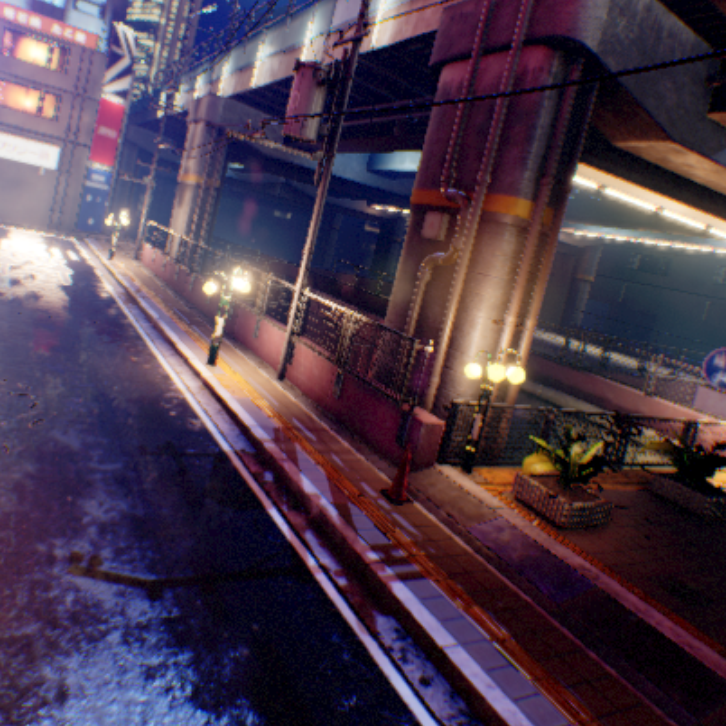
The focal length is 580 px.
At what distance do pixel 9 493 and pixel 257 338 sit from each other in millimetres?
9236

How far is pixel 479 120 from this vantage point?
36.9ft

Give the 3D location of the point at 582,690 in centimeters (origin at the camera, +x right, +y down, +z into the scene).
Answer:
(203, 302, 613)

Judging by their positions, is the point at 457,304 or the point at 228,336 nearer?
the point at 457,304

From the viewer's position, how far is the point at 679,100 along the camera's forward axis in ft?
37.1

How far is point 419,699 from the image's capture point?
5.71 m

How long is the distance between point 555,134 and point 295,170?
77.7ft

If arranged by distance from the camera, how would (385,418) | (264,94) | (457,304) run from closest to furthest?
(385,418)
(457,304)
(264,94)

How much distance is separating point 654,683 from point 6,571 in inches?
254

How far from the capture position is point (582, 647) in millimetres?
6812

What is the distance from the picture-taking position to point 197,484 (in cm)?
837

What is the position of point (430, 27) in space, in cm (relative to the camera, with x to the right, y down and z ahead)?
(174, -868, 1399)

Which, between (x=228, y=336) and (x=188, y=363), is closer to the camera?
(x=188, y=363)

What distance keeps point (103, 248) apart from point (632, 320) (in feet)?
162

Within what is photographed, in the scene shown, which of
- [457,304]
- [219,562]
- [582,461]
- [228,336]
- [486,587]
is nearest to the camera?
[219,562]

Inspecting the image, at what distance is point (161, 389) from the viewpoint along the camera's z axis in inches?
466

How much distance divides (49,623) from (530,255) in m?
9.10

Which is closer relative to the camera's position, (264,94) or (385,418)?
(385,418)

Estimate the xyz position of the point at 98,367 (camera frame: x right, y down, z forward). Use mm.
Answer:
(-5684, 45, 12112)

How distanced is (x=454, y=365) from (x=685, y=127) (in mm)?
6764

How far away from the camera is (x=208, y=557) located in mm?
6833

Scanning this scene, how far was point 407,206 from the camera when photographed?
120 ft

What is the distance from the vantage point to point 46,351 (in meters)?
12.3
